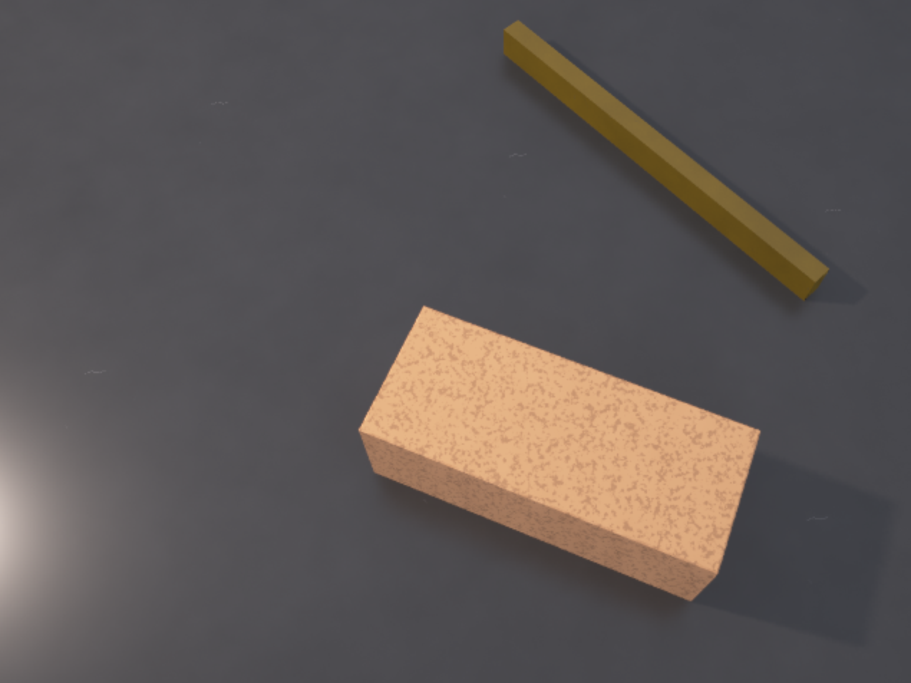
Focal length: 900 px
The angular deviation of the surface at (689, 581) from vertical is 0 deg.
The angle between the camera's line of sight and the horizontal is 63 deg.
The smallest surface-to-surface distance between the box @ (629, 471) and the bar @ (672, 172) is 11.4 cm.
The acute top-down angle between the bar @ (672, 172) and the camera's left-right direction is 49 deg.
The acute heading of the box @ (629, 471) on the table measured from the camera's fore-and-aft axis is 62 deg.
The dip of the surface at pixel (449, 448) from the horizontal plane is 0 deg.
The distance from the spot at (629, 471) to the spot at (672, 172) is 20.6 cm.
